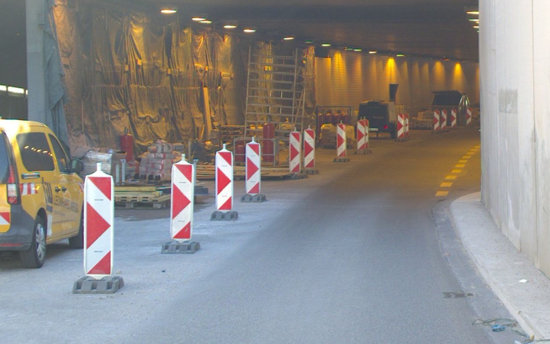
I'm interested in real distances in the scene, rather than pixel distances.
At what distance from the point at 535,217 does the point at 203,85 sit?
29036 mm

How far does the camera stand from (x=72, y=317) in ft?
43.3

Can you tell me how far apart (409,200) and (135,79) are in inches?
404

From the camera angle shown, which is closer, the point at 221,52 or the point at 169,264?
the point at 169,264

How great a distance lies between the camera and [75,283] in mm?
16317

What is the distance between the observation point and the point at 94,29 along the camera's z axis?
33.7m

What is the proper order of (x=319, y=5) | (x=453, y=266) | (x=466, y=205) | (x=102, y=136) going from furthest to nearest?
(x=319, y=5), (x=102, y=136), (x=466, y=205), (x=453, y=266)

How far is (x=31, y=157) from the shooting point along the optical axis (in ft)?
57.5

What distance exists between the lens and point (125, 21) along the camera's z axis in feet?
121

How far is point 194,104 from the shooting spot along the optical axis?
148ft

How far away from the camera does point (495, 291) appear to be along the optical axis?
15342mm

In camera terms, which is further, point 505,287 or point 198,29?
point 198,29

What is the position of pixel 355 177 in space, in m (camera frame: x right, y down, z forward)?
(2.04, 0.14, 37.99)

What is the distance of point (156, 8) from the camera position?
39.9 m

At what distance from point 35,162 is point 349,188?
16724 millimetres

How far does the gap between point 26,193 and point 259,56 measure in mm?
39111

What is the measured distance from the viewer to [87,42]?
3298 cm

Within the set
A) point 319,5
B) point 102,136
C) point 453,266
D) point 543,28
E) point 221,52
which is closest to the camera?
point 543,28

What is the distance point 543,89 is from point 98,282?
538cm

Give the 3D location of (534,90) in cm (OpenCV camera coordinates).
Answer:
(308, -95, 1773)

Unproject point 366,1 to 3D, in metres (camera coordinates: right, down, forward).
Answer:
(2.38, -4.37, 38.87)

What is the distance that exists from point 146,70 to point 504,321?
2701 centimetres

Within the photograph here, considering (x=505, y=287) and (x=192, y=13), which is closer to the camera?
(x=505, y=287)
